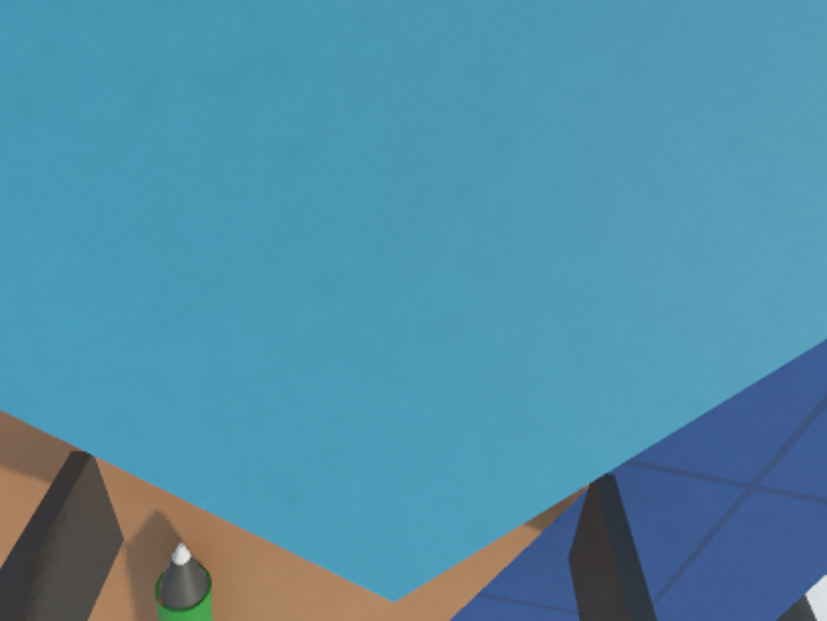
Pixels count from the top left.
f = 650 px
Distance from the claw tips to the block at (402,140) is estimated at 9.6 centimetres.
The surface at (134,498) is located 4.0 centimetres from the end effector's fingertips.
